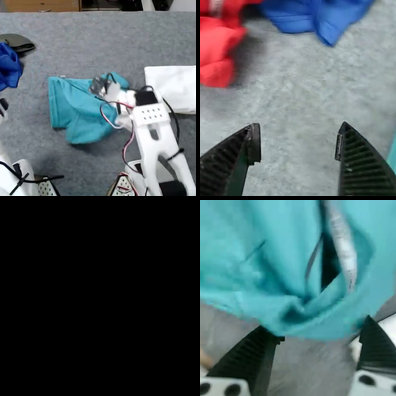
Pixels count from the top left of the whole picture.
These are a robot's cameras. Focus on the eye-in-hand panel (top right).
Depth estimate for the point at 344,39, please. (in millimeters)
~258 mm
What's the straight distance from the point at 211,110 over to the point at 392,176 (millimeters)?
~171 mm
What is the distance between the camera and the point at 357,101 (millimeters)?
~250 mm
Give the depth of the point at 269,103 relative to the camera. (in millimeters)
~240 mm
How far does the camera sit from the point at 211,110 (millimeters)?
~227 mm
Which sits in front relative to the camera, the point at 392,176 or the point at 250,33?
the point at 392,176
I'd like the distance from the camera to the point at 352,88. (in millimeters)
~251 mm
